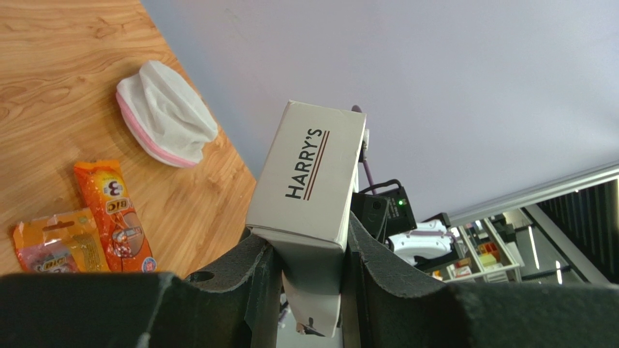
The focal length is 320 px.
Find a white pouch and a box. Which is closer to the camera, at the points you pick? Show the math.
White pouch: pixel (170, 122), depth ≈ 47.0 cm
Box: pixel (300, 206), depth ≈ 9.7 cm
Comparison: 9.7 < 47.0
Answer: box
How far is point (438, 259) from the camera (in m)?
0.57
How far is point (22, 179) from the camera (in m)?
0.32
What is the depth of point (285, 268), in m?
0.11
